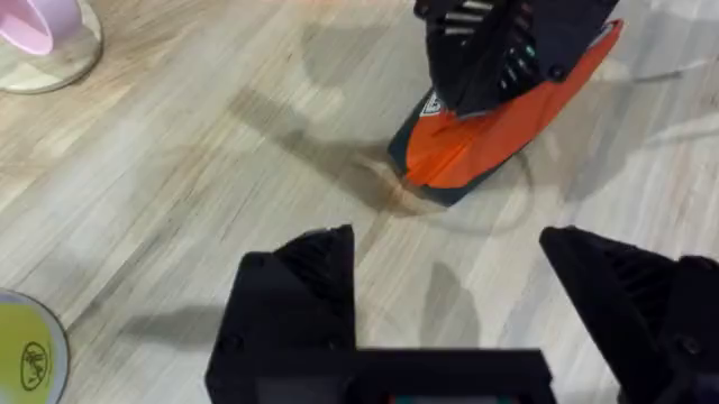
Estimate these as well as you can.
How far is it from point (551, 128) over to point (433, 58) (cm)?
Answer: I'd say 22.8 centimeters.
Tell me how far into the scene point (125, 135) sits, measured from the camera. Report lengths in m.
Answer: 0.325 meters.
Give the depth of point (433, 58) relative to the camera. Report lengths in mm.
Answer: Maybe 229 millimeters.
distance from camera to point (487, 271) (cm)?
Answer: About 34.7 centimeters from the camera.
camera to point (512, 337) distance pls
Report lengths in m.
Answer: It's 0.335 meters away.
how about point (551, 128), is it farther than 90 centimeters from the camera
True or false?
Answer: False.
